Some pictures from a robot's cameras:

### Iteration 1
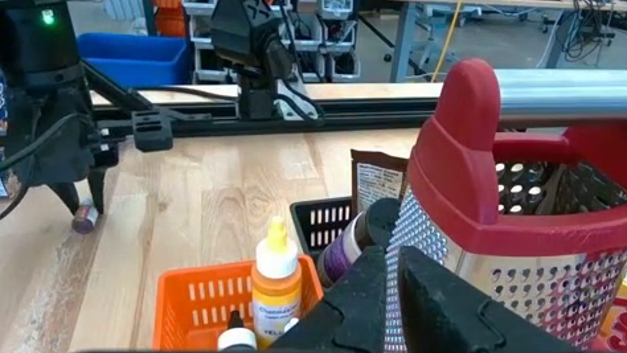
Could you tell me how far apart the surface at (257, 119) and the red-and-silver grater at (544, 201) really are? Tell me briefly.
Roughly 43.1cm in a straight line.
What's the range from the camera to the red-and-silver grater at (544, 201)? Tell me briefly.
Maybe 25.8cm.

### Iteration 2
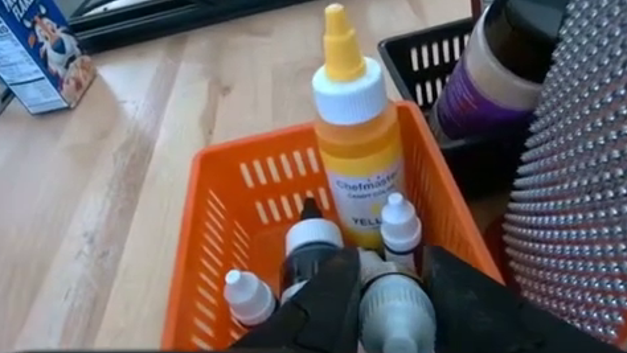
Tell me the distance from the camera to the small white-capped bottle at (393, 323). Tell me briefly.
Around 8.1cm.
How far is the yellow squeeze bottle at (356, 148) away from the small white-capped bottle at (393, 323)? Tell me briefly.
9.4cm or so.
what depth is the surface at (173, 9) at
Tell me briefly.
It's 49.4cm away.
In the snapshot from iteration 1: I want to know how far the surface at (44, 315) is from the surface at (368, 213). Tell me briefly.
Looks like 27.0cm.

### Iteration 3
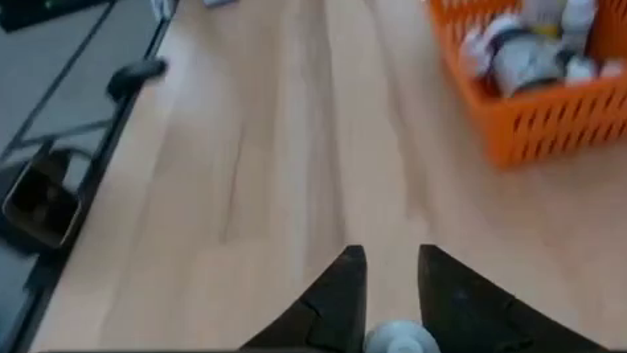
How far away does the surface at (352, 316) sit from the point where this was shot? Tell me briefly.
The depth is 6.8cm.
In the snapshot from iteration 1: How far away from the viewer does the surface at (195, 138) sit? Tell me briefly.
About 60.3cm from the camera.
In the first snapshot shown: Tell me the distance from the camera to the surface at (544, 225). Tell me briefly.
The depth is 16.8cm.
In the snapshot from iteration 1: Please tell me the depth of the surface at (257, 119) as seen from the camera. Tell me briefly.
It's 61.5cm away.
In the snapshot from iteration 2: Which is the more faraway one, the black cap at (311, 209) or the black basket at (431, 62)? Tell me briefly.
The more distant is the black basket.
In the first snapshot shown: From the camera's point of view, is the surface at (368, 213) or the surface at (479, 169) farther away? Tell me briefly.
I'd go with the surface at (368, 213).
